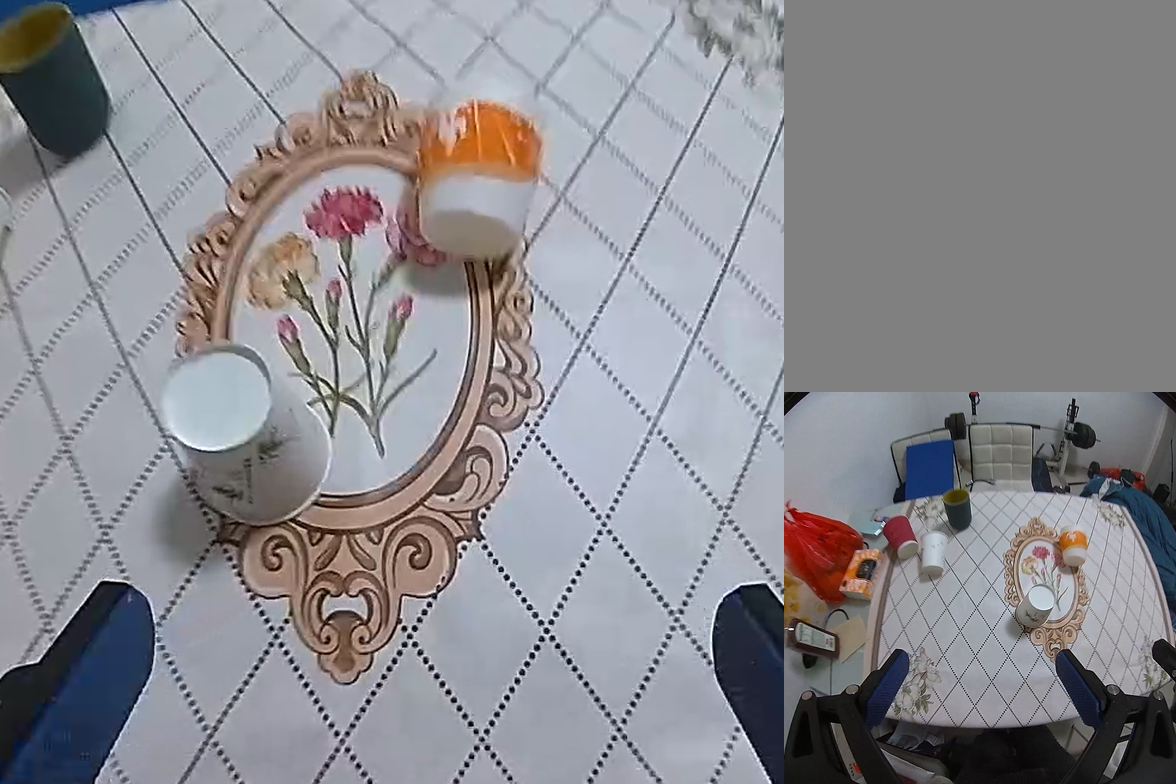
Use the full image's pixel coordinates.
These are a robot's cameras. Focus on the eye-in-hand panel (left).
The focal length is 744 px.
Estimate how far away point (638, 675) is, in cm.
34.6
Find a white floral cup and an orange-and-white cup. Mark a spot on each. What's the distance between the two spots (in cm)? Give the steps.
White floral cup: pixel (246, 432), depth ≈ 31.8 cm
Orange-and-white cup: pixel (479, 175), depth ≈ 40.4 cm
Gap in the image plane ≈ 17.6 cm
Depth gap = 40.4 − 31.8 = 8.6 cm
Distance = √(gap in the image plane² + depth gap²) = √(17.6² + 8.6²) = 19.6 cm
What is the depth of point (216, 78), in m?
0.54
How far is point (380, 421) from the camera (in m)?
0.41
